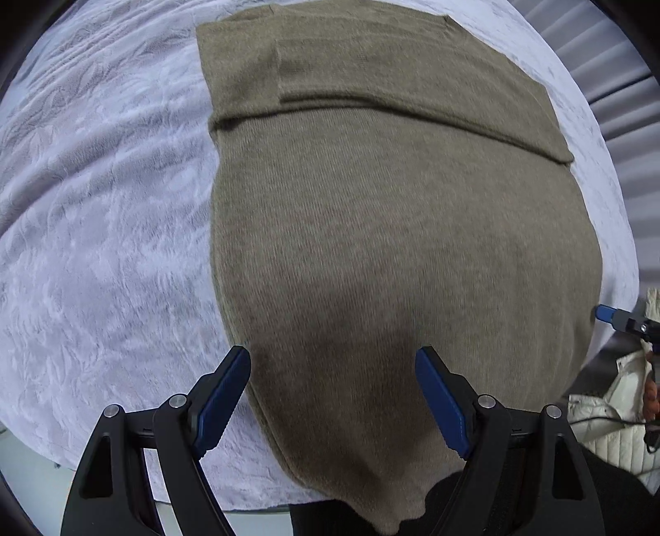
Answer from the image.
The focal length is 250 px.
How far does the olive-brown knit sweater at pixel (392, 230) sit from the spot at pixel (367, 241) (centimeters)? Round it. Roughly 2 centimeters in a straight line.
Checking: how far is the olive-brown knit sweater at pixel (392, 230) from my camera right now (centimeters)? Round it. About 16 centimeters from the camera.
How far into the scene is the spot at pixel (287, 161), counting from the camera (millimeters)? I'd say 160 millimeters.
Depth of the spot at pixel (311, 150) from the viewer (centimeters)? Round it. Approximately 16 centimeters.
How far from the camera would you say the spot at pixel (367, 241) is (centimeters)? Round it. About 16 centimeters from the camera.
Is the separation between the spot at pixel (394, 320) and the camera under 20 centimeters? yes
